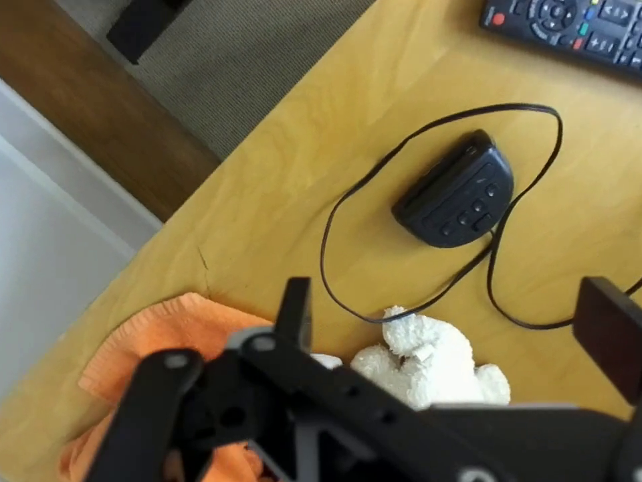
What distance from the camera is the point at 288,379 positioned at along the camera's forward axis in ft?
0.323

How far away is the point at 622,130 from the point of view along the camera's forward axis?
0.398 meters

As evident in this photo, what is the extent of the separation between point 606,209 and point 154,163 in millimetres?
1065

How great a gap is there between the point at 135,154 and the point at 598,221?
108.6 cm

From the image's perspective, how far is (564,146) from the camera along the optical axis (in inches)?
15.91

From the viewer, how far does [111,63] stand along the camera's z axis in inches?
45.52

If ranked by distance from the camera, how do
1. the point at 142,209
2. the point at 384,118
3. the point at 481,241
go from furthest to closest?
the point at 142,209 > the point at 481,241 > the point at 384,118

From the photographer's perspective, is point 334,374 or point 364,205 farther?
point 364,205

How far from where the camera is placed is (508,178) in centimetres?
38.1

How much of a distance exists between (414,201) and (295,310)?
0.283m

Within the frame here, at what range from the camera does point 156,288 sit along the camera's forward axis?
462 millimetres

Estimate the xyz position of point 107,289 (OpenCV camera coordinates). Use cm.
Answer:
(-19.6, 4.5, 46.4)

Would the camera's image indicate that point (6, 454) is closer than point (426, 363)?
No

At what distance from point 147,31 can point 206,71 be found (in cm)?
15.1

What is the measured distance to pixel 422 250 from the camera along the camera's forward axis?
43.9 centimetres

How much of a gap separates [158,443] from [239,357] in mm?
30

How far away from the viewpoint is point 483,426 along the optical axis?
8.9cm

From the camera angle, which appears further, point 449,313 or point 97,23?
point 97,23

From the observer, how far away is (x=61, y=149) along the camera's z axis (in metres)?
1.168

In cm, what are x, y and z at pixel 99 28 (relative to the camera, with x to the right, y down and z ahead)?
(-49.4, -47.5, 113.1)

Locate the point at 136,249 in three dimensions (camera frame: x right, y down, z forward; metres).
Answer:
(-0.412, 0.019, 1.123)

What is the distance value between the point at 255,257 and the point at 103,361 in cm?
18.1

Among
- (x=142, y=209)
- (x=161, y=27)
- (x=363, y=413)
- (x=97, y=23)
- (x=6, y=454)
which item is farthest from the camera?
(x=142, y=209)
